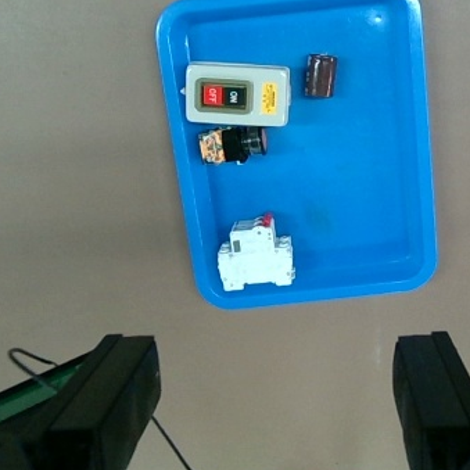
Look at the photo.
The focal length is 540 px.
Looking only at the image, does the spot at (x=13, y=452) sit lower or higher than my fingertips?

lower

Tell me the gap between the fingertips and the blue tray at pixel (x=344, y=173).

16.9 inches

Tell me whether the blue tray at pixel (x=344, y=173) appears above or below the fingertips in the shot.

above

